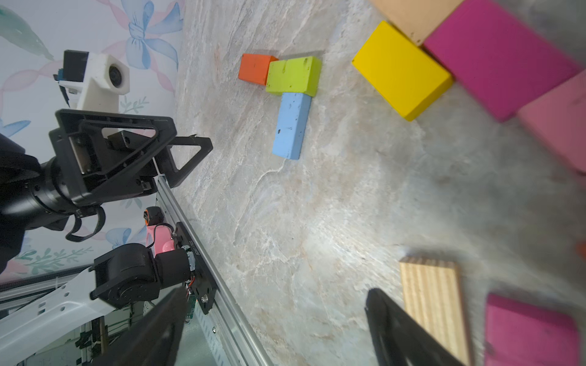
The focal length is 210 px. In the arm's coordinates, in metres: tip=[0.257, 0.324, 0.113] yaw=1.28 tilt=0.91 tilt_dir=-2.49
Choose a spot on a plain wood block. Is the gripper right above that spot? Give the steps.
Plain wood block: at (434, 301)
Where the gripper would land: (372, 252)
Gap right in the image ≈ 0.043 m
Gap up in the image ≈ -0.015 m
Image right, in the arm's axes = (cos(yaw), sin(yaw)) = (cos(1.28), sin(1.28)) = (0.287, 0.958)
Image up, in the arm's axes = (-sin(yaw), cos(yaw)) = (-0.958, 0.287)
Move = gap right × image right + gap up × image up = 0.043 × (0.287, 0.958) + (-0.015) × (-0.958, 0.287) = (0.027, 0.037) m
Goal = tip + move = (0.257, 0.324) + (0.027, 0.037) = (0.284, 0.361) m
Length of the move = √(0.027² + 0.037²) = 0.046 m
Lined up (within 0.02 m)? 0.046 ≥ 0.02, so no
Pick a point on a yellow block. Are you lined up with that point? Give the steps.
Yellow block: at (400, 69)
Where the gripper would land: (372, 252)
Gap right in the image ≈ 0.027 m
Gap up in the image ≈ 0.123 m
Image right, in the arm's axes = (cos(yaw), sin(yaw)) = (cos(1.28), sin(1.28)) = (0.287, 0.958)
Image up, in the arm's axes = (-sin(yaw), cos(yaw)) = (-0.958, 0.287)
Move = gap right × image right + gap up × image up = 0.027 × (0.287, 0.958) + 0.123 × (-0.958, 0.287) = (-0.110, 0.061) m
Goal = tip + move = (0.257, 0.324) + (-0.110, 0.061) = (0.147, 0.385) m
Length of the move = √((-0.110)² + 0.061²) = 0.126 m
Lined up (within 0.02 m)? 0.126 ≥ 0.02, so no
